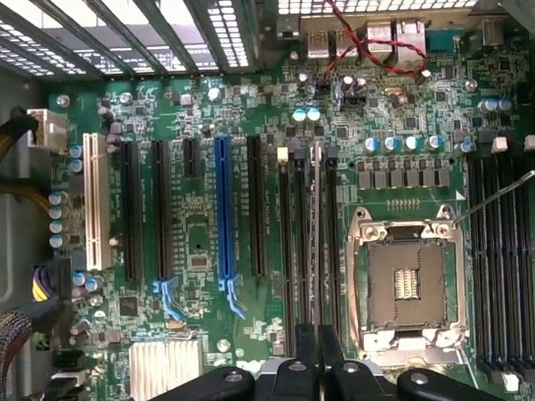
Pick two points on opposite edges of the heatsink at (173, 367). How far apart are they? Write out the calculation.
True size ≈ 4.6 cm
Endpoints: (130, 373), (203, 364)
Size in pixels = sqrt((203 - 130)^2 + (373 - 364)^2) = 74 px
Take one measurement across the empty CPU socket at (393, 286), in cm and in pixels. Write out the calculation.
True size ≈ 7.8 cm
Endpoints: (347, 288), (464, 284)
Size in pixels = sqrt((464 - 347)^2 + (288 - 284)^2) = 117 px
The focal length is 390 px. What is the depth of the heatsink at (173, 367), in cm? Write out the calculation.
Distance = focal length * true size / size in pixels = 390 * 4.6 / 74 = 24.2 cm
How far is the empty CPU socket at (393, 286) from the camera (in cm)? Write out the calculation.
Distance = focal length * true size / size in pixels = 390 * 7.8 / 117 = 26.0 cm
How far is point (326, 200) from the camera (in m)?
0.254
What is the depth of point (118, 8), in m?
0.167
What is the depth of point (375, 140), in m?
0.248
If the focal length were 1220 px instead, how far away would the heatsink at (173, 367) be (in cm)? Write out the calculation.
Distance = focal length * true size / size in pixels = 1220 * 4.6 / 74 = 75.8 cm
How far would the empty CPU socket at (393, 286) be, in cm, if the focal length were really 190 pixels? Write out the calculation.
Distance = focal length * true size / size in pixels = 190 * 7.8 / 117 = 12.7 cm
